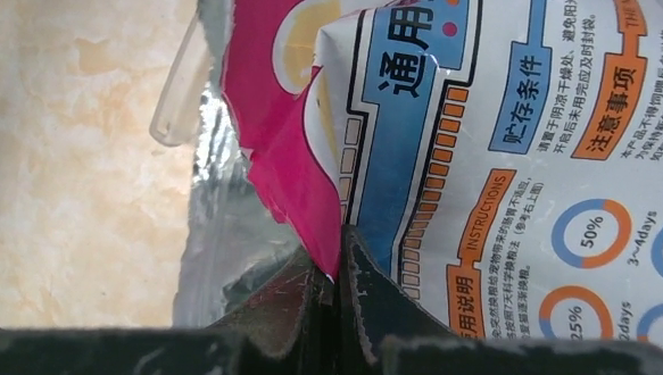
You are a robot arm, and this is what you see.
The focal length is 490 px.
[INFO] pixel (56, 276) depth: 0.406 m
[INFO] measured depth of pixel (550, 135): 0.139 m
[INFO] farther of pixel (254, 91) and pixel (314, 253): pixel (254, 91)
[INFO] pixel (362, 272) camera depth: 0.104 m
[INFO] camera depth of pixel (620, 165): 0.143 m
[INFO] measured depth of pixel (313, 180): 0.117 m
